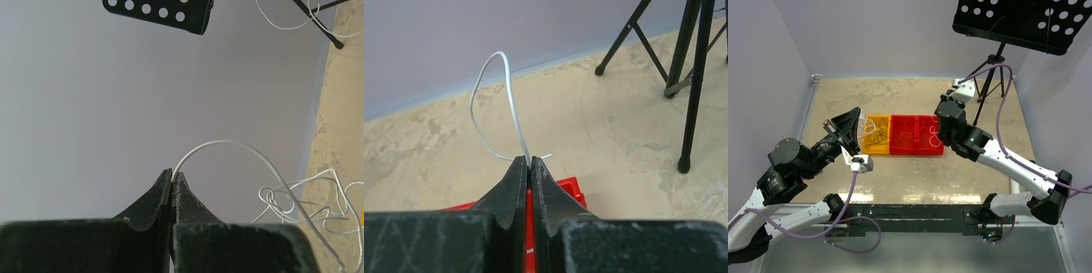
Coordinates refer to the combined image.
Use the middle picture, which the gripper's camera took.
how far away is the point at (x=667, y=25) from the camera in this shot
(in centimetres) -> roughly 64.0cm
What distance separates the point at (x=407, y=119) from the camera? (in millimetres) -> roughly 652mm
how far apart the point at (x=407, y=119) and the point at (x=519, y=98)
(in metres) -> roughly 0.270m
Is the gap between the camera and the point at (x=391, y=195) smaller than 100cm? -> yep
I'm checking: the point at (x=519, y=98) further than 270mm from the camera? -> yep
